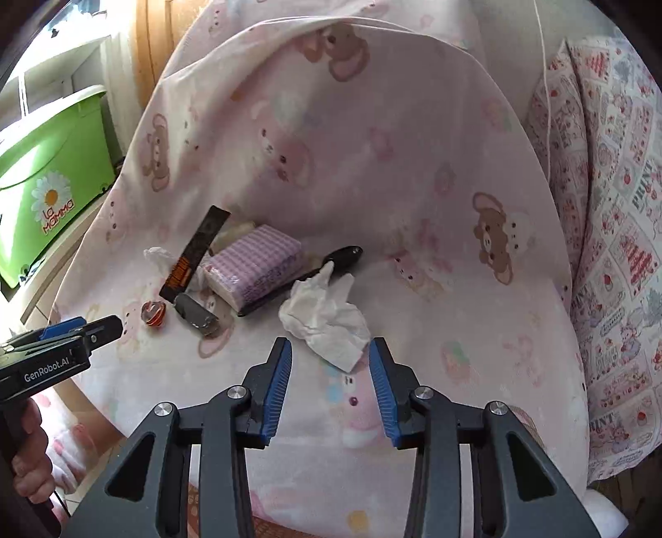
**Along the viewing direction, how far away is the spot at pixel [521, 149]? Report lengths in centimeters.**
Approximately 15.3 centimeters.

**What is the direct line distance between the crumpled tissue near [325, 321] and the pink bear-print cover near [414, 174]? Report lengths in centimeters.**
Approximately 13.1 centimeters.

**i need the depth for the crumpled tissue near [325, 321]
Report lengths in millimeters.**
Approximately 164 millimeters.

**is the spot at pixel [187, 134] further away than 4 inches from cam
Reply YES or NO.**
YES.

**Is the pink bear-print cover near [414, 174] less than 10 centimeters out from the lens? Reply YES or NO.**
NO.

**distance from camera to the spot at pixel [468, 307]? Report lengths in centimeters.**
Approximately 18.4 centimeters.

